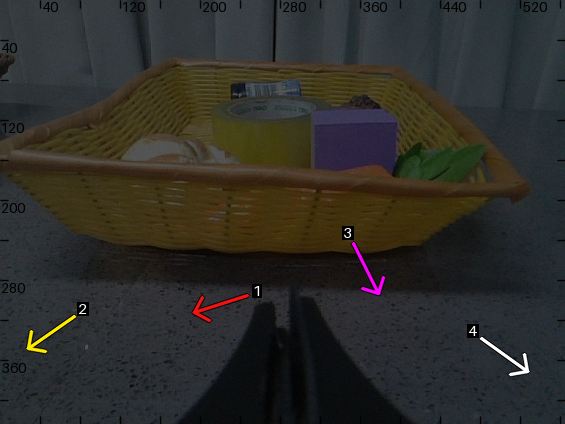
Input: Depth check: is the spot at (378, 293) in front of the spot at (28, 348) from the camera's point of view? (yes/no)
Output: No.
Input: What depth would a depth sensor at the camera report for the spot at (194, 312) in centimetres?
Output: 26.9 cm.
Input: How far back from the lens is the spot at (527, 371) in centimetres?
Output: 23.6 cm.
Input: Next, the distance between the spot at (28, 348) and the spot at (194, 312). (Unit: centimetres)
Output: 8.0 cm.
